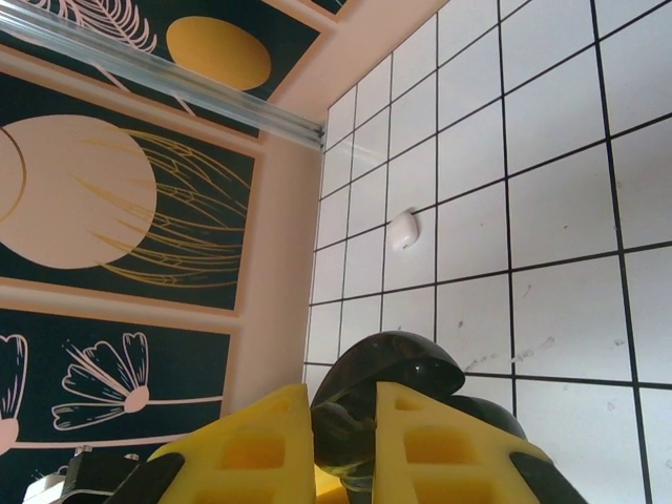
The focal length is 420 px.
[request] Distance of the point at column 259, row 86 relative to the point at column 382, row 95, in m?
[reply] The actual distance between the point at column 382, row 95 and the point at column 259, row 86 is close to 0.258 m.
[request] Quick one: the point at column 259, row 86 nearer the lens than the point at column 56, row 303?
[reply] No.
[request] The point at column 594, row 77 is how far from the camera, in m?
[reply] The depth of the point at column 594, row 77 is 0.370 m.
